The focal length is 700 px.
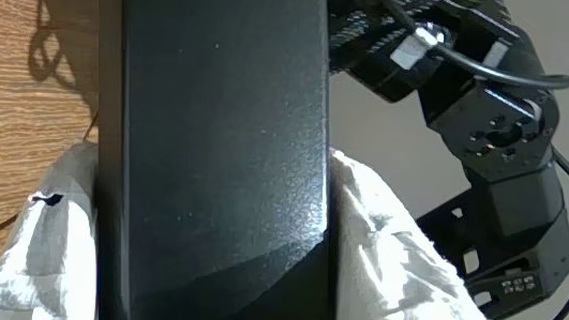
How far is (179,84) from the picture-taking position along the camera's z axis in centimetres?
9.5

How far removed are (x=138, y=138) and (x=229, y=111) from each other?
0.013 m

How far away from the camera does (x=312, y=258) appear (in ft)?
0.319

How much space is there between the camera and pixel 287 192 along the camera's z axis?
9.9cm

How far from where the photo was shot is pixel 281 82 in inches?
3.87

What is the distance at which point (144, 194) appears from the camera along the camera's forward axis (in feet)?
0.298

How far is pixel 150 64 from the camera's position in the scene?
94 millimetres

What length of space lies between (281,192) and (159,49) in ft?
0.084

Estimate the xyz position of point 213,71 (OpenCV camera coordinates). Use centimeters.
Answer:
(-1.0, -1.2, 9.6)

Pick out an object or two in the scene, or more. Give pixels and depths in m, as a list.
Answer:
- handset [218, 2]: 0.096 m

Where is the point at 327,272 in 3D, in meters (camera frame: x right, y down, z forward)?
(0.005, 0.015, 0.097)

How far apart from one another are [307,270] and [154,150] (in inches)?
1.04

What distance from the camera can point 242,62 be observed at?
97 millimetres

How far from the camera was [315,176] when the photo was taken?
100 mm

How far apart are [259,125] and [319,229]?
0.016 metres
